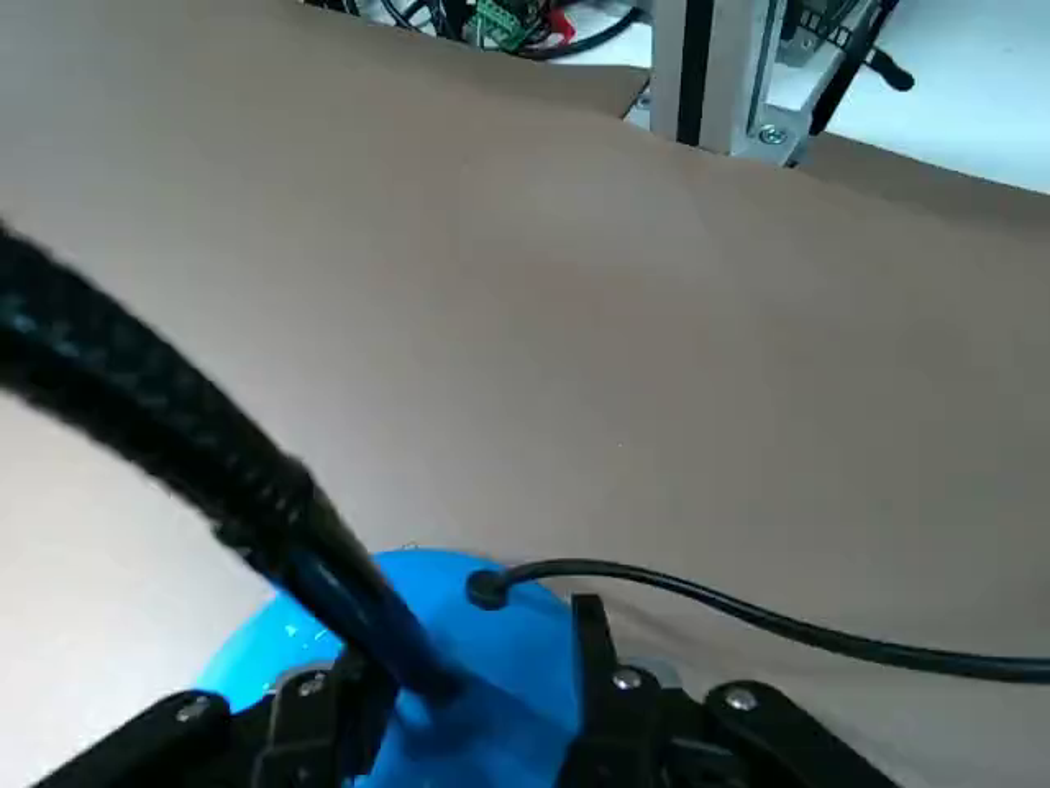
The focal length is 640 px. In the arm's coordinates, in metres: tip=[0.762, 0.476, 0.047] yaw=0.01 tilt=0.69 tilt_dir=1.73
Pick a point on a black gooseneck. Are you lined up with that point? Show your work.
Black gooseneck: at (337, 560)
Spot straight below the gripper: (505, 636)
Gap right in the image ~ -0.003 m
Gap up in the image ~ -0.013 m, ignoring height (the point only appears above the landing spot because of the viewpoint)
Image right, in the arm's axes = (cos(yaw), sin(yaw)) = (cos(0.01), sin(0.01)) = (1.000, 0.010)
Image up, in the arm's axes = (-sin(yaw), cos(yaw)) = (-0.010, 1.000)
Move = gap right * image right + gap up * image up = -0.003 * (1.000, 0.010) + (-0.013) * (-0.010, 1.000) = (-0.003, -0.013) m
Goal = tip + move = (0.762, 0.476) + (-0.003, -0.013) = (0.759, 0.463) m
Distance to move = sqrt((-0.003)**2 + (-0.013)**2) = 0.013 m
Lined up (within 0.02 m)? 0.013 < 0.02, so yes
